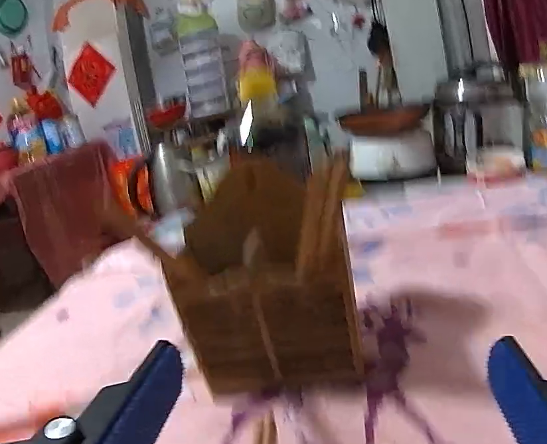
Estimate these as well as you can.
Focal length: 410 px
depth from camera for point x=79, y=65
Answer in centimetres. 241.3 centimetres
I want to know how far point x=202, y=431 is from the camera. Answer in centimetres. 31.1 centimetres
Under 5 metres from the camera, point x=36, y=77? yes
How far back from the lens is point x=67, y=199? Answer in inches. 73.5 inches
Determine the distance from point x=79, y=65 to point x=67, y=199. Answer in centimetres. 112.1 centimetres
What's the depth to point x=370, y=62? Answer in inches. 92.3 inches
